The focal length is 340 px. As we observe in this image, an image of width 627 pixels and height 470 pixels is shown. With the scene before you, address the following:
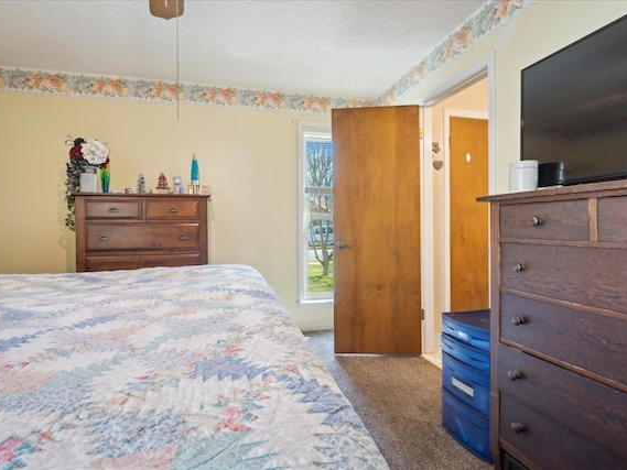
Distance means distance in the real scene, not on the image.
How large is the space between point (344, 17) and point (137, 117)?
81.5 inches

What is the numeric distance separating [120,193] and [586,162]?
2.89 meters

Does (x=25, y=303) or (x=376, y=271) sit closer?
(x=25, y=303)

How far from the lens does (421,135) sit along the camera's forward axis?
2.97 meters

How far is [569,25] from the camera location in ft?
5.47

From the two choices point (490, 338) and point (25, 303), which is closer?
point (25, 303)

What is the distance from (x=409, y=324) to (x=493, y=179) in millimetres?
1337

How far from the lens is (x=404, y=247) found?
2872mm

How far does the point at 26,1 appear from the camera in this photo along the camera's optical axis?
2.01m

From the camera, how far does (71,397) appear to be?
22.3 inches

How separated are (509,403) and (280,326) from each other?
3.43 feet

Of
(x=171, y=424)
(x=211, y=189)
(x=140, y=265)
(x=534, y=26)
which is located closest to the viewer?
(x=171, y=424)

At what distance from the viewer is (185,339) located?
0.85 metres

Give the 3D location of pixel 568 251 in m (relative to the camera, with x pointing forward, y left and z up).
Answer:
(1.13, -0.82, -0.05)

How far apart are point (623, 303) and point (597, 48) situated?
1.00m

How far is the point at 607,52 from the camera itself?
4.30ft

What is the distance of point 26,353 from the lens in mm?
750

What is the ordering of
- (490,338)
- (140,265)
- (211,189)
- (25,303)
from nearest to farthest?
(25,303) < (490,338) < (140,265) < (211,189)

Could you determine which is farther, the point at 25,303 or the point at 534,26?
the point at 534,26

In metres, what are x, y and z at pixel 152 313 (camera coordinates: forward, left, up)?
(1.08, 0.51, -0.25)

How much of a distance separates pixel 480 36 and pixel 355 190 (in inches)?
52.2

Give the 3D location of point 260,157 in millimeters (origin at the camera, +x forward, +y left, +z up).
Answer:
(3469, 538, 782)

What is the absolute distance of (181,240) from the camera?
278cm
